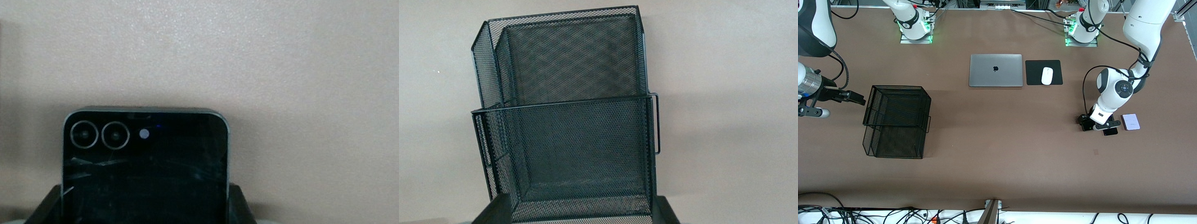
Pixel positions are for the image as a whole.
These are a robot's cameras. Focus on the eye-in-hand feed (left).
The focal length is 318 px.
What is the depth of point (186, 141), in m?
0.130
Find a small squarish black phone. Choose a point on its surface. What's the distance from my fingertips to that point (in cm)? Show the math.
Where the fingertips would meet: pixel (146, 198), depth ~ 16.4 cm
Small squarish black phone: pixel (146, 192), depth ~ 13.0 cm
Forward = object depth - fingertip depth = 13.0 - 16.4 = -3.4 cm
Right of the fingertips ~ 0.2 cm
Down from the fingertips ~ -1.5 cm
Distance = sqrt(forward**2 + right**2 + down**2) = sqrt((-3.4)**2 + 0.2**2 + (-1.5)**2) = 3.7 cm
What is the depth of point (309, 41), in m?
0.151
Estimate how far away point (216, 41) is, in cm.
15.0
